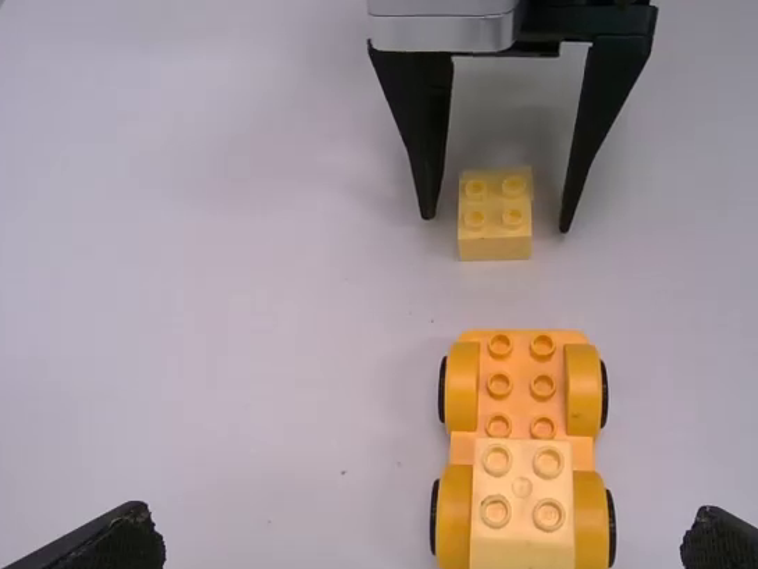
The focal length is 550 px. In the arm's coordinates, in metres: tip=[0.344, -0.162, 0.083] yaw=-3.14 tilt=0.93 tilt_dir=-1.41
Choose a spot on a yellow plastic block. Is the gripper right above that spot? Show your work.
Yellow plastic block: pixel (494, 198)
Going straight down, the gripper lands at: (475, 564)
Gap right in the picture ≈ 0.014 m
Gap up in the picture ≈ 0.151 m
Picture right, in the arm's axes = (cos(yaw), sin(yaw)) = (cos(-3.14), sin(-3.14)) = (-1.000, -0.002)
Picture up, in the arm's axes = (-sin(yaw), cos(yaw)) = (0.002, -1.000)
Move = gap right * picture right + gap up * picture up = 0.014 * (-1.000, -0.002) + 0.151 * (0.002, -1.000) = (-0.014, -0.151) m
New position = tip + move = (0.344, -0.162) + (-0.014, -0.151) = (0.330, -0.313) m
Distance to move = sqrt((-0.014)^2 + (-0.151)^2) = 0.152 m
Lined up (within 0.02 m)? 0.152 >= 0.02, so no
